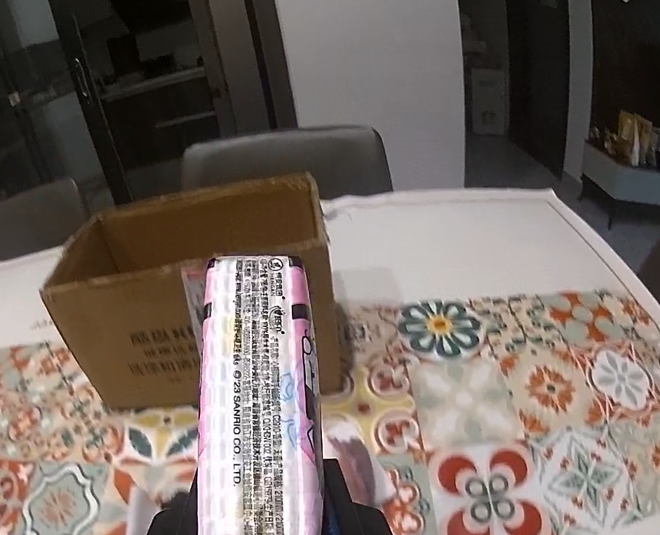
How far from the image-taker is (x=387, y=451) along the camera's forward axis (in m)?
0.320

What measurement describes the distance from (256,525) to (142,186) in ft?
10.996

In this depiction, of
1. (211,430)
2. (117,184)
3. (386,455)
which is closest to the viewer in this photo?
(211,430)

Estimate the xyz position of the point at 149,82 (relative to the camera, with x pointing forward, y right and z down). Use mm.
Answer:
(3037, -1354, -1552)

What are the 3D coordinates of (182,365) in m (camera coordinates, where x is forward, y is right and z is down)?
(0.340, -0.123, 0.080)

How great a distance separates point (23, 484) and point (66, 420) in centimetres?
8.5

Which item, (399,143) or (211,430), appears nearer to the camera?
(211,430)

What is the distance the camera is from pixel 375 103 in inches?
55.83

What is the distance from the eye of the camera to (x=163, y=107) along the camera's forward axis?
315.5cm

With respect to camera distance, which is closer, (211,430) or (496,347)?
(211,430)

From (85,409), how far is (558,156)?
3094 millimetres

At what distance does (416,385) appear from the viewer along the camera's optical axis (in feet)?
1.237

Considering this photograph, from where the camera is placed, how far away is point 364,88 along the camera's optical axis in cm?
138.7

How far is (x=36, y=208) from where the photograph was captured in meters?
0.738

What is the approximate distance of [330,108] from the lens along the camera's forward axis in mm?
1425

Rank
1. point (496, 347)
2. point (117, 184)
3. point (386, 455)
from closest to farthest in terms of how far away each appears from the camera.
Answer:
point (386, 455), point (496, 347), point (117, 184)

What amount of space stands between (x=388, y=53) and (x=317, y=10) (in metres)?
0.268

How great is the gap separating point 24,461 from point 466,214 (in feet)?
2.207

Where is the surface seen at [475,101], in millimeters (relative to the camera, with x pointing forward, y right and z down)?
(3287, 1227, -1422)

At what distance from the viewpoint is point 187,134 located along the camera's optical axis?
327.8 centimetres

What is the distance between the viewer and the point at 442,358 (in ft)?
1.320

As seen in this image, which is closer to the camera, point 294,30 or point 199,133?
point 294,30

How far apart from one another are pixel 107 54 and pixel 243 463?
411.8cm
